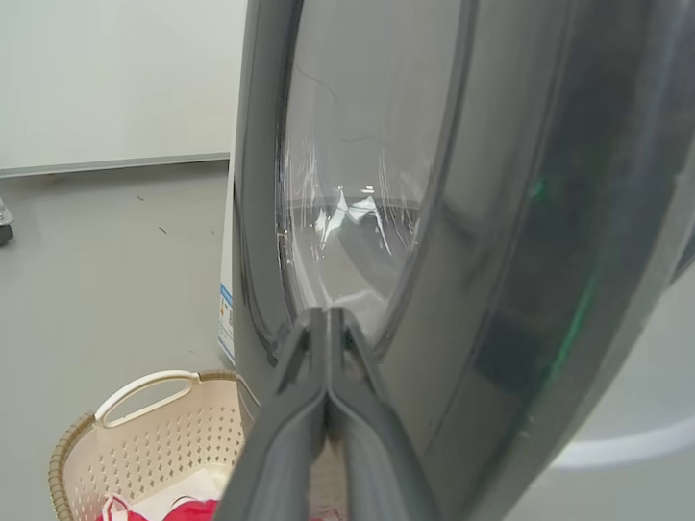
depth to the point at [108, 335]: 705 mm
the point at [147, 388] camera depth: 452 mm
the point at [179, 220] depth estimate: 1091 mm
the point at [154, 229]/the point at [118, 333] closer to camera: the point at [118, 333]
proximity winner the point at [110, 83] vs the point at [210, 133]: the point at [110, 83]
